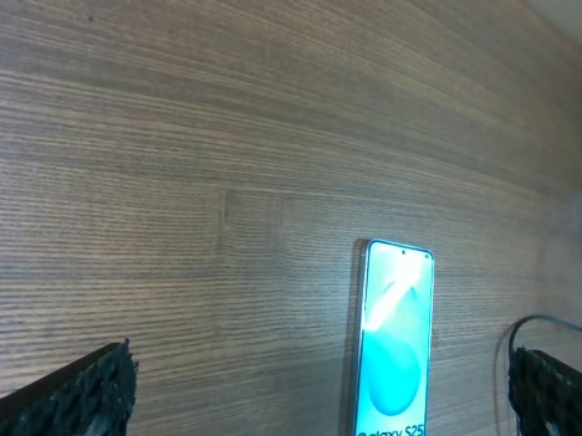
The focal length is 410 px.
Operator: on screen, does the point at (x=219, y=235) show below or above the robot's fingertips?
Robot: above
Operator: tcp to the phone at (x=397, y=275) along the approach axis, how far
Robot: 17.6cm
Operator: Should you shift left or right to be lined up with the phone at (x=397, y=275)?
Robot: right
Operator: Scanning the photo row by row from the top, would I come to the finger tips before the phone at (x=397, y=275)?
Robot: no
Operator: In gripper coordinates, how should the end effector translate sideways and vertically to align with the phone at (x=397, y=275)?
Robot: right: 4.9cm / down: 8.9cm
